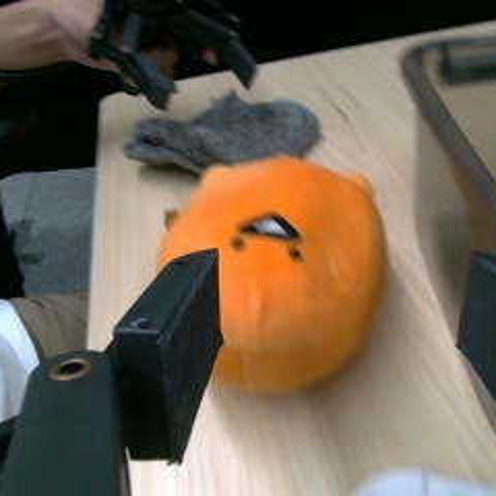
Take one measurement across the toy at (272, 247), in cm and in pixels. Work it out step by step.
Physical span ≈ 12.7 cm
Endpoints: (272, 156), (272, 391)
Span in the image = 391 - 156 = 235 px
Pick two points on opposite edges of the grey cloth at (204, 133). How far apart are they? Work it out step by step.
Physical span ≈ 18.2 cm
Endpoints: (124, 147), (316, 115)
Span in the image = √((316 - 124)² + (147 - 115)²) = 195 px
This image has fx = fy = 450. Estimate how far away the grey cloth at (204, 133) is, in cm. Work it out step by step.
Distance from the camera = focal length · physical span / span in the image = 450 · 18.2 / 195 = 42.0 cm
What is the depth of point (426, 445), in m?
0.229
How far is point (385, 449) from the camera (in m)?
0.229
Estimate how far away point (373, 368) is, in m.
0.263
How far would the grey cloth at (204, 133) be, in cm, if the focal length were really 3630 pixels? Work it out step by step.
Distance from the camera = focal length · physical span / span in the image = 3630 · 18.2 / 195 = 338.8 cm
